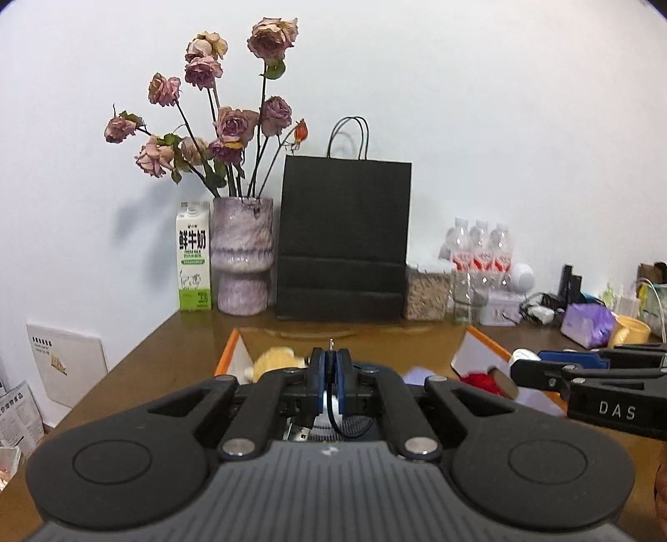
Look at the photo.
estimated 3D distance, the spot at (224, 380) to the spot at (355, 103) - 28.0 inches
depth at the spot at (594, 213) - 28.2 inches
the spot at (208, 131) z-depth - 25.3 inches
